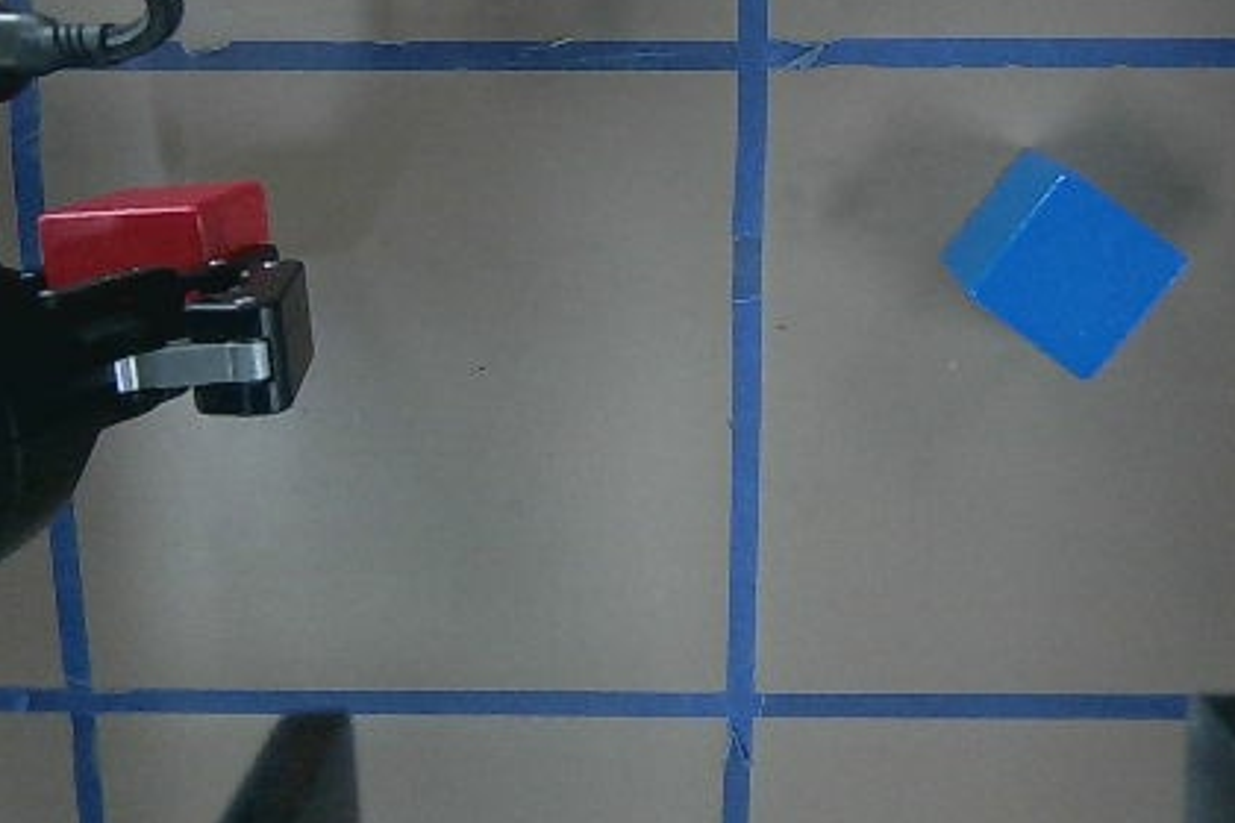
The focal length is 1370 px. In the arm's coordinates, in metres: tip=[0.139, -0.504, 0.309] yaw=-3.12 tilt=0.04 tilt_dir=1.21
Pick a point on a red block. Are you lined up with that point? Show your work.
Red block: pixel (142, 227)
Where the gripper would land: (710, 276)
Offset right in the picture ≈ -0.150 m
Offset up in the picture ≈ 0.035 m
Picture right, in the arm's axes = (cos(yaw), sin(yaw)) = (cos(-3.12), sin(-3.12)) = (-1.000, -0.022)
Picture up, in the arm's axes = (-sin(yaw), cos(yaw)) = (0.022, -1.000)
Move = offset right × picture right + offset up × picture up = -0.150 × (-1.000, -0.022) + 0.035 × (0.022, -1.000) = (0.151, -0.032) m
Goal = tip + move = (0.139, -0.504) + (0.151, -0.032) = (0.290, -0.536) m
Length of the move = √(0.151² + (-0.032)²) = 0.154 m
Lined up (within 0.02 m)? 0.154 ≥ 0.02, so no
